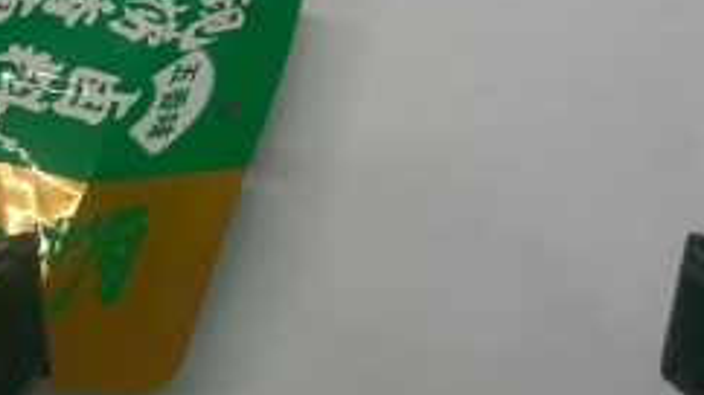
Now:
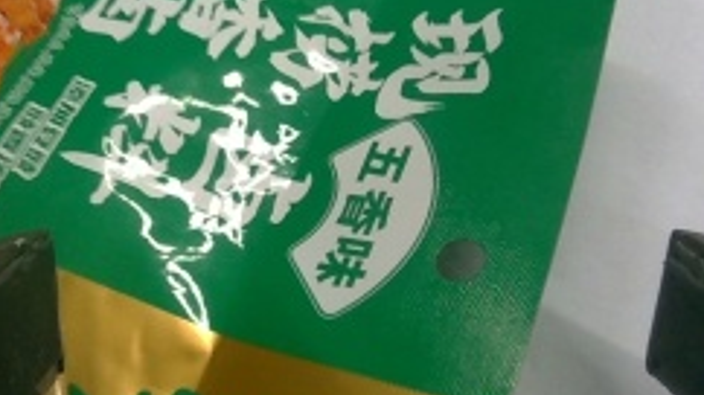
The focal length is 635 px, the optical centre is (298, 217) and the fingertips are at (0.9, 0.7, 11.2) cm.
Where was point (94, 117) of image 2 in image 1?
out of view
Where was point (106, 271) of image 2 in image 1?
[7, 155]
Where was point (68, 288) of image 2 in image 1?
out of view
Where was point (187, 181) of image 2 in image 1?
[57, 100]
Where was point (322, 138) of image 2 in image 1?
[146, 67]
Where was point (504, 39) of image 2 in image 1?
out of view
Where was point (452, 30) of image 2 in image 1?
out of view
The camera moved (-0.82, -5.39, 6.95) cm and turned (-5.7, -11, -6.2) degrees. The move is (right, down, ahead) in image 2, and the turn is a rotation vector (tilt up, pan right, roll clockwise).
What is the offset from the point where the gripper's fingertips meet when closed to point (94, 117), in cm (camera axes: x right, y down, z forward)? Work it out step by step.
Match in image 1: out of view, so can't triangulate
Estimated depth ≈ 14.0 cm
Right of the camera = (x - centre x) · depth / focal length = (94 - 298) · 14.0 / 635 = -4.5 cm
Down from the camera = (y - centre y) · depth / focal length = (117 - 217) · 14.0 / 635 = -2.2 cm
Offset = (right, down, depth) - fingertips = (-4.5, -2.2, 14.0) - (0.9, 0.7, 11.2) = (-5.4, -2.9, 2.8) cm
Between the fingers? no
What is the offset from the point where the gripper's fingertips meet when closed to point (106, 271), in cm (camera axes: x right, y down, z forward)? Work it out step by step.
Match in image 1: (7, 155)
Lens distortion: small
Without the rotation = (7, 155) rotated by (5.7, 11, 6.2) degrees = (152, 73)
Parallax in y = 73 - 271 = -198 px
Pixels from centre = 73 - 217 = -144 px
Depth = (focal length · move down - pixels from centre · move ahead) / parallax = (635 · (-5.39) - (-144) · 6.95) / (-198) = (-3422.65 - (-1000.8)) / (-198) = -2421.85 / (-198) = 12.2 cm
Right of the camera = (x - centre x) · depth / focal length = (106 - 298) · 12.2 / 635 = -3.7 cm
Down from the camera = (y - centre y) · depth / focal length = (271 - 217) · 12.2 / 635 = 1.0 cm
Offset = (right, down, depth) - fingertips = (-3.7, 1.0, 12.2) - (0.9, 0.7, 11.2) = (-4.6, 0.3, 1.0) cm
Between the fingers? maybe
